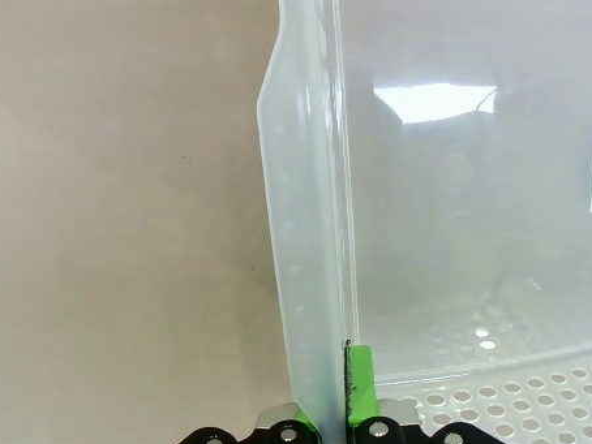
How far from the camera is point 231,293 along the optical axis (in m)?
0.197

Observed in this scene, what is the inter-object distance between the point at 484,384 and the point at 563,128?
120mm

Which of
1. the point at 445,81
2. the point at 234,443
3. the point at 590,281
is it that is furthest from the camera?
the point at 590,281

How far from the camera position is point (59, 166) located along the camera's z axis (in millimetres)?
183

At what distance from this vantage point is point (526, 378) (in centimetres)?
19.5

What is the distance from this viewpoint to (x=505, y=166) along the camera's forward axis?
0.577ft

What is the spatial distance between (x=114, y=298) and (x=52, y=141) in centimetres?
7.5

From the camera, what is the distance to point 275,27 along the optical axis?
0.528 ft

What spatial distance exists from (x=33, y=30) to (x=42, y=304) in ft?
0.417

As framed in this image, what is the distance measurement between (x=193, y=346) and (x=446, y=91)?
0.154 m

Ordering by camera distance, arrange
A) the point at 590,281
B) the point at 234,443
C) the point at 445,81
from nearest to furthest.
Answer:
1. the point at 234,443
2. the point at 445,81
3. the point at 590,281

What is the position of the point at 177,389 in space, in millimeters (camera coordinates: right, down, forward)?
(-59, 82, 218)

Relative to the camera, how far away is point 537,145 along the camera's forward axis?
0.172 m

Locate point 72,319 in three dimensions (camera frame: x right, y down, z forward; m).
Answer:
(-0.109, 0.046, 0.209)

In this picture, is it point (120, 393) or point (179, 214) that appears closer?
point (179, 214)

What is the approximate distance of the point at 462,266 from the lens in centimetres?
19.2

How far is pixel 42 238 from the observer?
0.641 ft

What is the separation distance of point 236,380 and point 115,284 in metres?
0.072

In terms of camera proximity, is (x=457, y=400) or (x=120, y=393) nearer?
(x=457, y=400)

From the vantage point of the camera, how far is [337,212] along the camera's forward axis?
16.9cm

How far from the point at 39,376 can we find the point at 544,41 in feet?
0.958

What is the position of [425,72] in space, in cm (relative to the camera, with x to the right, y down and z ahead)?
(4.8, -5.6, 16.6)

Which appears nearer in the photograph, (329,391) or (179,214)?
(329,391)
